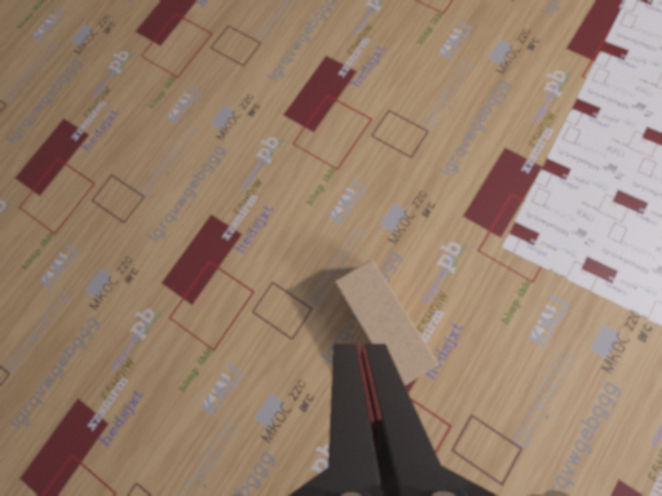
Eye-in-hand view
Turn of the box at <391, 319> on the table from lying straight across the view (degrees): 59
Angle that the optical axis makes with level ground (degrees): 77
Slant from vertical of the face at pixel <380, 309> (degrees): 90
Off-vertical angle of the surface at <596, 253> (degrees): 90
